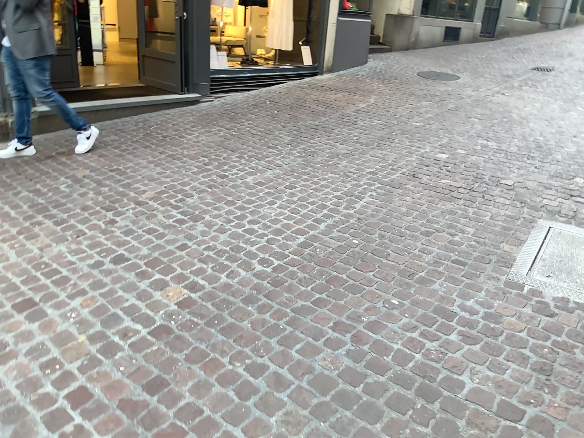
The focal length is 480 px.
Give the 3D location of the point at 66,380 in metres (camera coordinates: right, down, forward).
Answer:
(-0.87, 0.64, 1.90)

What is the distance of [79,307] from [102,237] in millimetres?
738

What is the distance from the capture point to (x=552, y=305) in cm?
237

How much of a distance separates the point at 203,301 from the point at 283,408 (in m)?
0.78

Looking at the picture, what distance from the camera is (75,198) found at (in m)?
3.51

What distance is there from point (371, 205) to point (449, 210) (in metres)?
0.54

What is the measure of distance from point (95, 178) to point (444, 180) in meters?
2.82

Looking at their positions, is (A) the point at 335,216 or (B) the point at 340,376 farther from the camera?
(A) the point at 335,216

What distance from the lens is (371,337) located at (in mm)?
2154

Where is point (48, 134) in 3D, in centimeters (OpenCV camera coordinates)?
(-235, -83, 476)

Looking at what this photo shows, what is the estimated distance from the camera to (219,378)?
192 cm

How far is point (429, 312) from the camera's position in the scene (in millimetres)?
2320

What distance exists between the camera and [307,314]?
7.57 feet

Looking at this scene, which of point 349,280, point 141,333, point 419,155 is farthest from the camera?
point 419,155

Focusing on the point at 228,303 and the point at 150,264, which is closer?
the point at 228,303

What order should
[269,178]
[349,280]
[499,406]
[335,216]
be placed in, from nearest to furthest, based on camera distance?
[499,406], [349,280], [335,216], [269,178]

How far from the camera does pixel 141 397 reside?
183 centimetres

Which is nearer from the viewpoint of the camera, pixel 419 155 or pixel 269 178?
pixel 269 178

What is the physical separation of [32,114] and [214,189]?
6.22 feet

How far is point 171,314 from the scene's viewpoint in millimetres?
2289

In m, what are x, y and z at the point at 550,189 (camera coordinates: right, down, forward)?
(2.06, -0.23, 3.80)

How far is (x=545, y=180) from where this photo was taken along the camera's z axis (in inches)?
156

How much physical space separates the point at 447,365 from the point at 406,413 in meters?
0.33
